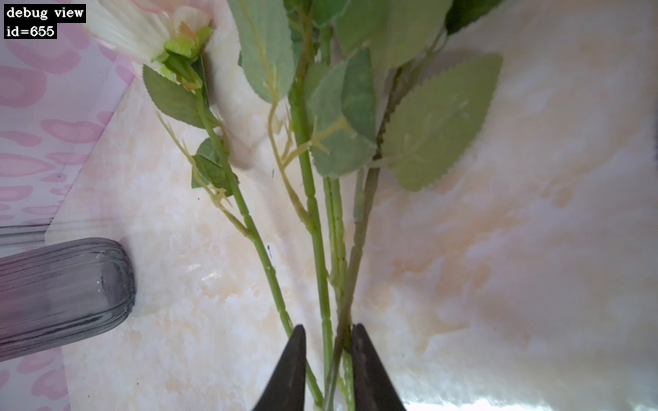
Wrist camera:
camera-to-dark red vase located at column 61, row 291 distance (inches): 8.8
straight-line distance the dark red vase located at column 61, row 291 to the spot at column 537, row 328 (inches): 14.5
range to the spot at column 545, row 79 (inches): 3.2
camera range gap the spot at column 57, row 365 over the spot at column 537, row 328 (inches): 16.8
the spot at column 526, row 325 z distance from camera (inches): 3.4
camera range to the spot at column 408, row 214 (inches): 4.2
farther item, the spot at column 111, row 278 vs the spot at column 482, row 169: spot at column 111, row 278
